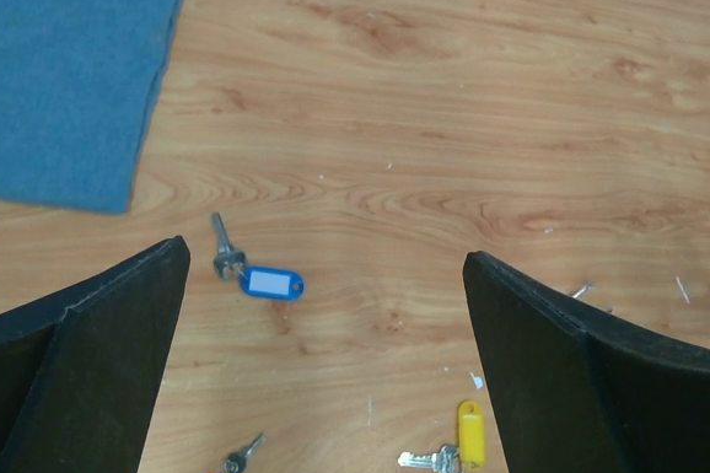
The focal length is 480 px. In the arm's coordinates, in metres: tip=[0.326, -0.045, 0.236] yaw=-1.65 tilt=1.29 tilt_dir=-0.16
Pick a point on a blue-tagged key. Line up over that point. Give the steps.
Blue-tagged key: pixel (270, 284)
Where the gripper would land: (247, 336)
Gap right in the image ≈ 0.014 m
Gap up in the image ≈ 0.038 m
Image right, in the arm's axes = (cos(yaw), sin(yaw)) = (cos(-1.65), sin(-1.65)) = (-0.079, -0.997)
Image up, in the arm's axes = (-sin(yaw), cos(yaw)) = (0.997, -0.079)
Move = gap right × image right + gap up × image up = 0.014 × (-0.079, -0.997) + 0.038 × (0.997, -0.079) = (0.037, -0.017) m
Goal = tip + move = (0.326, -0.045) + (0.037, -0.017) = (0.363, -0.062) m
Length of the move = √(0.037² + (-0.017)²) = 0.041 m
Lined up before moving (within 0.02 m)? 0.041 ≥ 0.02, so no
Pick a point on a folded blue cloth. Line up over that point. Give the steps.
Folded blue cloth: pixel (36, 44)
Where the gripper would land: (247, 336)
Gap right in the image ≈ -0.179 m
Gap up in the image ≈ 0.200 m
Image right, in the arm's axes = (cos(yaw), sin(yaw)) = (cos(-1.65), sin(-1.65)) = (-0.079, -0.997)
Image up, in the arm's axes = (-sin(yaw), cos(yaw)) = (0.997, -0.079)
Move = gap right × image right + gap up × image up = -0.179 × (-0.079, -0.997) + 0.200 × (0.997, -0.079) = (0.214, 0.163) m
Goal = tip + move = (0.326, -0.045) + (0.214, 0.163) = (0.540, 0.118) m
Length of the move = √(0.214² + 0.163²) = 0.269 m
Lined up before moving (within 0.02 m)? 0.269 ≥ 0.02, so no
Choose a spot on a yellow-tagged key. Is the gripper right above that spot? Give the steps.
Yellow-tagged key: pixel (471, 433)
Where the gripper would land: (247, 336)
Gap right in the image ≈ 0.176 m
Gap up in the image ≈ -0.063 m
Image right, in the arm's axes = (cos(yaw), sin(yaw)) = (cos(-1.65), sin(-1.65)) = (-0.079, -0.997)
Image up, in the arm's axes = (-sin(yaw), cos(yaw)) = (0.997, -0.079)
Move = gap right × image right + gap up × image up = 0.176 × (-0.079, -0.997) + (-0.063) × (0.997, -0.079) = (-0.077, -0.170) m
Goal = tip + move = (0.326, -0.045) + (-0.077, -0.170) = (0.249, -0.215) m
Length of the move = √((-0.077)² + (-0.170)²) = 0.187 m
Lined up (within 0.02 m)? 0.187 ≥ 0.02, so no
